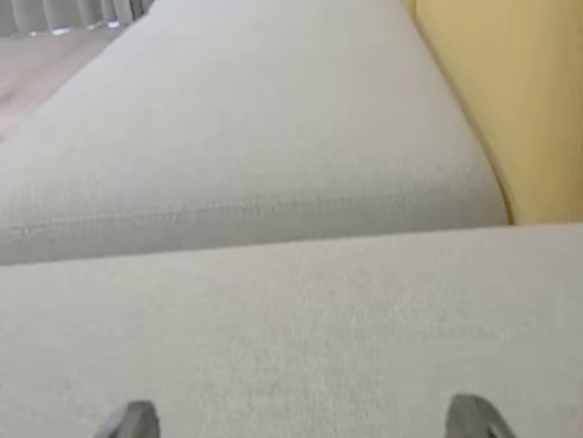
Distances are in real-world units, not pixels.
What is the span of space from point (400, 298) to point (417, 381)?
0.254ft

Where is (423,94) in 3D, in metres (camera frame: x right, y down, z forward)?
(0.146, -0.135, 0.841)

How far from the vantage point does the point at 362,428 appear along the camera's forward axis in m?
0.28

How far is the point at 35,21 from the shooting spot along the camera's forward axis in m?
3.87

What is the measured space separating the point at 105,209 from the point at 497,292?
1.322ft

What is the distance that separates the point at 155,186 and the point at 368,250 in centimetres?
29.1

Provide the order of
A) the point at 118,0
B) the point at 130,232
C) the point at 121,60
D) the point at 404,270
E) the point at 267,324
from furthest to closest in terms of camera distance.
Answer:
the point at 118,0 > the point at 121,60 > the point at 130,232 > the point at 404,270 > the point at 267,324

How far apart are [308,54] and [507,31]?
357 mm

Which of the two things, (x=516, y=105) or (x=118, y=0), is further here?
(x=118, y=0)

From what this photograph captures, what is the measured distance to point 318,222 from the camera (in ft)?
2.11

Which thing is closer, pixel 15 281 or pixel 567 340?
pixel 567 340

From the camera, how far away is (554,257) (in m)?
0.41

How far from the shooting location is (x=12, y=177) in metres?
0.72

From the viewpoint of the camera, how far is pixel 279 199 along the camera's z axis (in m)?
0.65

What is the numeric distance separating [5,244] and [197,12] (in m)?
0.90

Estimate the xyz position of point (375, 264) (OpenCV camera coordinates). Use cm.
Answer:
(4.9, 2.7, 42.4)

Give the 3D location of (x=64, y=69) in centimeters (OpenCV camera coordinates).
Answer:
(-89.1, -57.3, 298.7)

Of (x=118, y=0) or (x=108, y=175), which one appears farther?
(x=118, y=0)

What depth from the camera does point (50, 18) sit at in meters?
3.86

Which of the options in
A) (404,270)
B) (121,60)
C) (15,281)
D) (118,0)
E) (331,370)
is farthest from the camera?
(118,0)

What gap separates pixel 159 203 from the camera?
0.66m

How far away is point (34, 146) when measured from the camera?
0.78 m

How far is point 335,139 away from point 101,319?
37.4cm
